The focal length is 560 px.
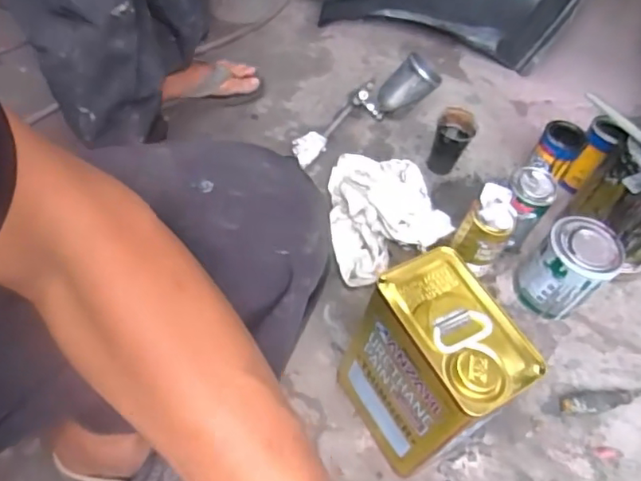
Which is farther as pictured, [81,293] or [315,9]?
[315,9]

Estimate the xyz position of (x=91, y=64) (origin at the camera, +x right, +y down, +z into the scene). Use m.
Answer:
(-0.276, -0.211, 0.666)

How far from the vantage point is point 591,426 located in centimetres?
78.3

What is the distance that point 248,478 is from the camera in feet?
0.80

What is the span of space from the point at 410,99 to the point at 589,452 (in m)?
0.62

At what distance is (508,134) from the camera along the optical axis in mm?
1128

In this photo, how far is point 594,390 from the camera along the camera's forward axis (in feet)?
2.62

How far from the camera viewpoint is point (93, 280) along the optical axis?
0.25 metres

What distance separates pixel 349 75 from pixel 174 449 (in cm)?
102.1

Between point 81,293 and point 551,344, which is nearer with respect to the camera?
point 81,293

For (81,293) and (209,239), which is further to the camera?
(209,239)

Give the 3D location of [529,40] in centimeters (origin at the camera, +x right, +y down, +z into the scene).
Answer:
(42.8, -41.0, 116.1)

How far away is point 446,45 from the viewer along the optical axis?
1237 millimetres

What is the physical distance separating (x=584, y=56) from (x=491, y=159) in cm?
55.3

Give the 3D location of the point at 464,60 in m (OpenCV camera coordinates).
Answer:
(0.318, -0.398, 1.247)

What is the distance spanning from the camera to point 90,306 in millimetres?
253

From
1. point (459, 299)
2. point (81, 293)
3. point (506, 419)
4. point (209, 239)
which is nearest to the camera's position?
point (81, 293)

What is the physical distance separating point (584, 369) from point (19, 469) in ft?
2.50

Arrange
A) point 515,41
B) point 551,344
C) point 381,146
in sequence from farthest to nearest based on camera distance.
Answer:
point 515,41
point 381,146
point 551,344

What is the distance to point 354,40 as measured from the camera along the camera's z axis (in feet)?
4.12

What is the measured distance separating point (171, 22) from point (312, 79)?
35.7 centimetres

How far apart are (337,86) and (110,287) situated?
95.1 centimetres

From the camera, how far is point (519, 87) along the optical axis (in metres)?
1.23
